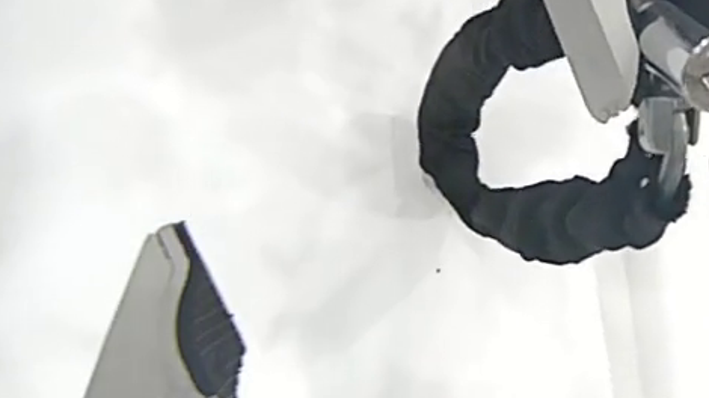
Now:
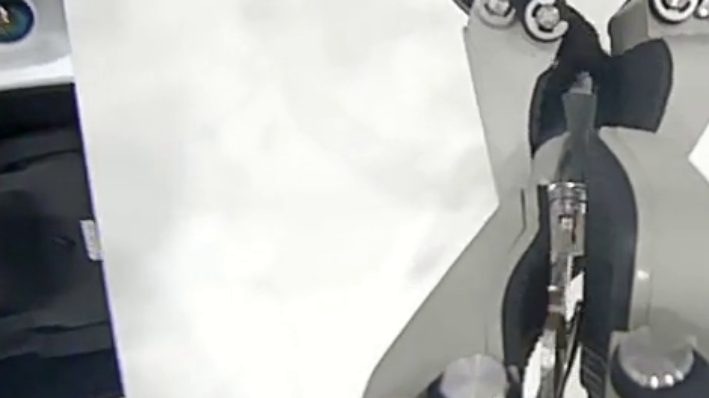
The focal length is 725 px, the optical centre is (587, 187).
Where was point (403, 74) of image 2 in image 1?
[266, 119]
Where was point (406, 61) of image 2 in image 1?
[270, 106]
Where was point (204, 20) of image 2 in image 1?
[56, 55]
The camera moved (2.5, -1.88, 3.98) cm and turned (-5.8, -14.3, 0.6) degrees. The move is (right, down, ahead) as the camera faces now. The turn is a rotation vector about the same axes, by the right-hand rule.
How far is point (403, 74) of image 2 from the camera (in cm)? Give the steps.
In image 1: (266, 119)
Lens distortion: small
With the camera's turn undone = (266, 119) rotated by (5.8, 14.3, -0.6) degrees = (461, 54)
Shift in x = 461 - 403 = 58 px
Pixels from centre = 461 - 587 = -126 px
Depth = (focal length * move right - pixels from centre * move ahead) / shift = (725 * 2.5 - (-126) * 3.98) / 58 = (1812.5 - (-501.48)) / 58 = 2313.98 / 58 = 39.9 cm
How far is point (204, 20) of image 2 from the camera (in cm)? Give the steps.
In image 1: (56, 55)
Lens distortion: too large to triangulate
Depth ~ 39.3 cm
